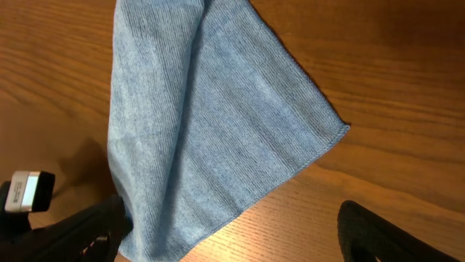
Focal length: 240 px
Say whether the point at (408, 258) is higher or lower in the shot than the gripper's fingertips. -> Lower.
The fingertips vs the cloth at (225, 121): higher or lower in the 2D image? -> Lower.
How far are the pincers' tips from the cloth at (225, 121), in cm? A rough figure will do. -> ~14 cm.
